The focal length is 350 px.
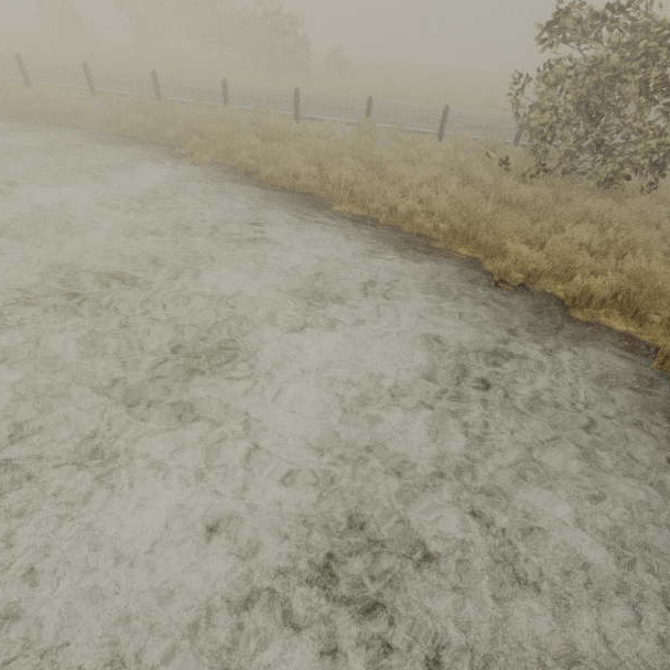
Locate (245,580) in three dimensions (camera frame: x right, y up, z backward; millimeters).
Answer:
(-615, -1680, -2434)

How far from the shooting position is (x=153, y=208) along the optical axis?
6.84 m

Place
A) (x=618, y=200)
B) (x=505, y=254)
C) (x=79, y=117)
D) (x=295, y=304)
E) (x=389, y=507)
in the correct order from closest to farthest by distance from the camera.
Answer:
(x=389, y=507) → (x=295, y=304) → (x=505, y=254) → (x=618, y=200) → (x=79, y=117)

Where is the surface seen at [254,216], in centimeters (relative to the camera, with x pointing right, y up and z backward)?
(-156, 229, -681)

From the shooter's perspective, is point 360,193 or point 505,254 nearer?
point 505,254

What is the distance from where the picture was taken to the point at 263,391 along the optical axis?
3.67 meters

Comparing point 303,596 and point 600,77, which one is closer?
point 303,596

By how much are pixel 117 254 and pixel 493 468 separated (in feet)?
19.3

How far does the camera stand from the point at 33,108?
35.2 ft

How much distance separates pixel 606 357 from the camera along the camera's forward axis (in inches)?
171

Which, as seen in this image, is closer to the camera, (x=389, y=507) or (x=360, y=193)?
(x=389, y=507)

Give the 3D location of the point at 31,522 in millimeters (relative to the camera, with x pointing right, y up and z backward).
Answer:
(-2222, -1374, -2623)

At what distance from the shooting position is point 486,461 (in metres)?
3.20

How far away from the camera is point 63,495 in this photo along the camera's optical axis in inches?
110

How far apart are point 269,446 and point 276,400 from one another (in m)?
0.51

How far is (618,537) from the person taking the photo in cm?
277

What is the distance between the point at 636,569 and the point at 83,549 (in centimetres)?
404

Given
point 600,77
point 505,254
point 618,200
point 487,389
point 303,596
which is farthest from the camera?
point 618,200

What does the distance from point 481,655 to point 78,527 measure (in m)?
2.89

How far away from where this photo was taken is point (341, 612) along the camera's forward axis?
91.7 inches

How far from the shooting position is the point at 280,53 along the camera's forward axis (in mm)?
21696

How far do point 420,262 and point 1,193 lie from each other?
805 centimetres
